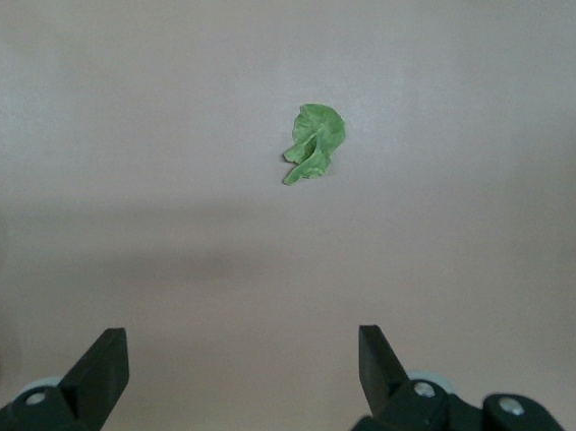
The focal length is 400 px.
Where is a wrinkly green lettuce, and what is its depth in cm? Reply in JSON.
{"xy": [319, 133], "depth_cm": 61.2}
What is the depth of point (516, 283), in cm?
64.3
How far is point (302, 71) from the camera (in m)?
0.611
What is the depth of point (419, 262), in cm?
64.0
